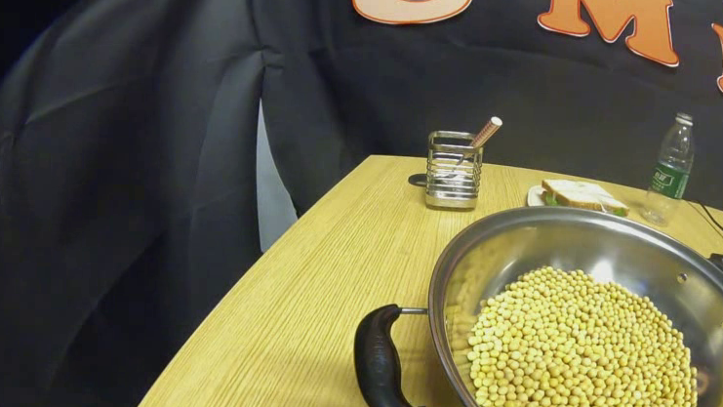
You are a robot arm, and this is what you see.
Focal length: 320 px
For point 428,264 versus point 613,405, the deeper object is point 428,264.
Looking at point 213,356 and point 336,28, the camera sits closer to point 213,356.
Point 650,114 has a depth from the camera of 46.2 cm.
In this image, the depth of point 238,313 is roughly 24.2 cm.
